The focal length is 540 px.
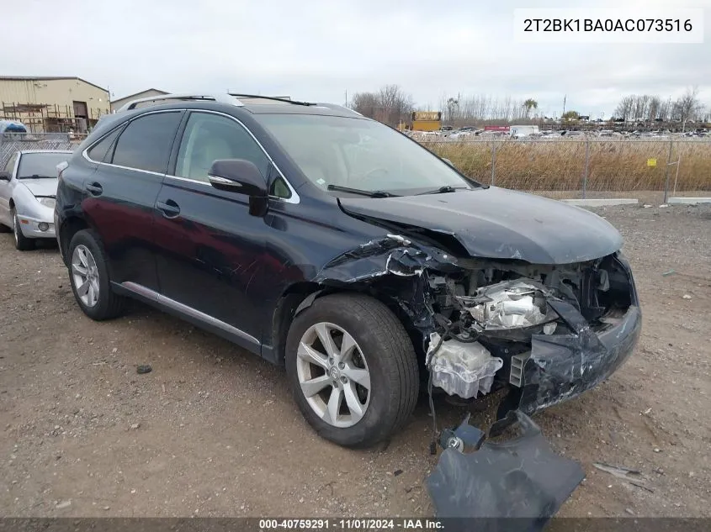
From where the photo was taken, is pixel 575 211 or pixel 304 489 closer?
pixel 304 489

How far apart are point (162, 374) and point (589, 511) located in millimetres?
2886

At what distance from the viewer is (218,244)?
3402mm

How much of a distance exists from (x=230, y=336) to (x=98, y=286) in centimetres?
188

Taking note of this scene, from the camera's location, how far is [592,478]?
280 cm

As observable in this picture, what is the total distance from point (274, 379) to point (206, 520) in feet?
4.64

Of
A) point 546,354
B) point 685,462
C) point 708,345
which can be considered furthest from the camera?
point 708,345

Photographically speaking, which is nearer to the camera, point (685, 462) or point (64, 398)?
point (685, 462)

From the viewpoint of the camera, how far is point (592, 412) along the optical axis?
11.2 feet

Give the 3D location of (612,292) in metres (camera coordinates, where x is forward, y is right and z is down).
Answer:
(3.41, 1.62, 0.17)

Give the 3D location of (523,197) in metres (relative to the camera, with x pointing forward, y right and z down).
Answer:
(3.74, 1.17, -0.48)

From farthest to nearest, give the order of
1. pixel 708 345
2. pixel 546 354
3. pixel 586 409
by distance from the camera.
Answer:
pixel 708 345 → pixel 586 409 → pixel 546 354

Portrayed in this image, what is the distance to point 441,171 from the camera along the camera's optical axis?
4152 millimetres

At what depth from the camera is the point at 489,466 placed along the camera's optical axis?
2348mm

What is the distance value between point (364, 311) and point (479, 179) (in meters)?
14.3

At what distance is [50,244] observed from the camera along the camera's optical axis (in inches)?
332

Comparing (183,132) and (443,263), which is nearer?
(443,263)

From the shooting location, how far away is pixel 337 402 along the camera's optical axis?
2982 millimetres

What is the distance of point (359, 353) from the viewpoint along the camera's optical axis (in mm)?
2861

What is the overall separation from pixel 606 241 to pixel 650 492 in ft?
4.39

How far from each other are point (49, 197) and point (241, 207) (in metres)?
6.00

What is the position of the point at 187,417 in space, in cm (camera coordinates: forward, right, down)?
(336, -105, 94)

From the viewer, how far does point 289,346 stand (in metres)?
3.12
